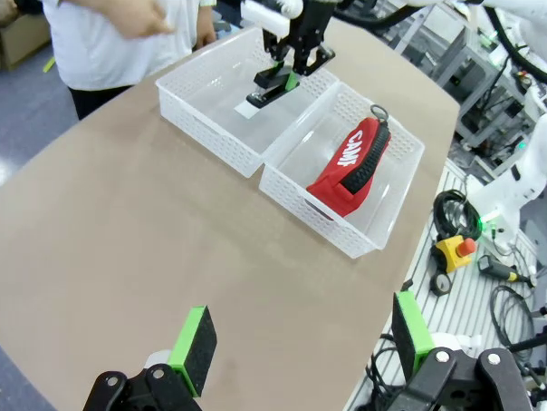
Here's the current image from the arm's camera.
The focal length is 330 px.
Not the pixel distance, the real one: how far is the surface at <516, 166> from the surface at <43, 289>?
104.5 centimeters
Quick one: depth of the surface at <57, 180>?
42.1 centimeters
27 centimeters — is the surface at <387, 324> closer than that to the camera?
no
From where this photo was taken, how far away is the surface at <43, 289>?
34.5 centimeters
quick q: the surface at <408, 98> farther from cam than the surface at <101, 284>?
yes
